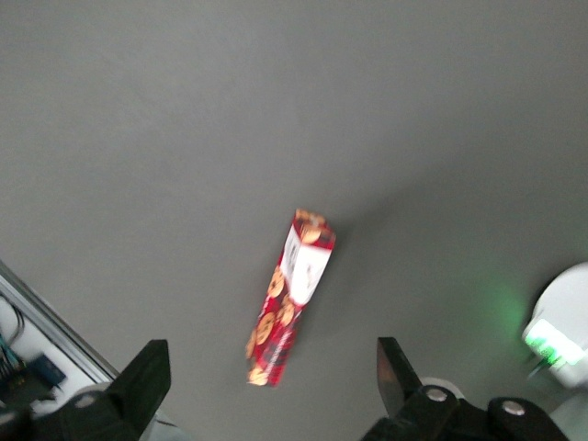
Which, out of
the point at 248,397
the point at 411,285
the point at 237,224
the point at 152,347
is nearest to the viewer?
the point at 152,347

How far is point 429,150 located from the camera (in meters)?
0.492

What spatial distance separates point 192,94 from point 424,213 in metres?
0.358

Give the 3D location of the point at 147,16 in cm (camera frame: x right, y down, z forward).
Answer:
(-17.7, -24.7, 41.9)

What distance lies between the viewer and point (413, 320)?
0.576 m

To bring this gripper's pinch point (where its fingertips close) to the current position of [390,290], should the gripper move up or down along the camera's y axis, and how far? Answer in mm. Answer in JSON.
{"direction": "down", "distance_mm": 50}

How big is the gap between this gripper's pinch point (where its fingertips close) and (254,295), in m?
0.385

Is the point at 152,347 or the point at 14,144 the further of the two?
the point at 14,144

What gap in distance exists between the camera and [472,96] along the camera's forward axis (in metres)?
0.474

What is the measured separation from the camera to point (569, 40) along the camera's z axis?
1.515 feet

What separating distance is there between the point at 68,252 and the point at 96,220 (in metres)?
0.064

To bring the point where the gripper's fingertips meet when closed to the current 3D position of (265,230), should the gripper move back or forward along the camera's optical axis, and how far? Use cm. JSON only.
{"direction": "forward", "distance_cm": 34.7}

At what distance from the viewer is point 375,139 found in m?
0.482

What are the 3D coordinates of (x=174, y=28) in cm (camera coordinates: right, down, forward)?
(-14.7, -23.7, 42.5)

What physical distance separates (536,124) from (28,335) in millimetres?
792

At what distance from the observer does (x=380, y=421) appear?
3.37 inches

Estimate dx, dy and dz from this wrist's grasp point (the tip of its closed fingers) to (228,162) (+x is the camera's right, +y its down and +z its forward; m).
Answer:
(-0.079, -0.137, 0.314)

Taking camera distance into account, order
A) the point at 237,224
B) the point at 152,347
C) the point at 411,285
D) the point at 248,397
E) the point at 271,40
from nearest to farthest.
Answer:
the point at 152,347
the point at 271,40
the point at 237,224
the point at 411,285
the point at 248,397

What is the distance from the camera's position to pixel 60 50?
42.3 centimetres

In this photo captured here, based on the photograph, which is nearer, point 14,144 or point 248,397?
point 14,144

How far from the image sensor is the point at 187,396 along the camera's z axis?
0.587 m

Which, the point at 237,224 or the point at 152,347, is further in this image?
the point at 237,224

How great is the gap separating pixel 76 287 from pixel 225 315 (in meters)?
0.218

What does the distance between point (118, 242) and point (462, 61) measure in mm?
524

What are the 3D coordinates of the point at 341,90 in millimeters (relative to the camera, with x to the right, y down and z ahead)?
(58, -174, 460)

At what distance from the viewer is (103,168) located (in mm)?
468

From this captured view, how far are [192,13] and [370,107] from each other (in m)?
0.247
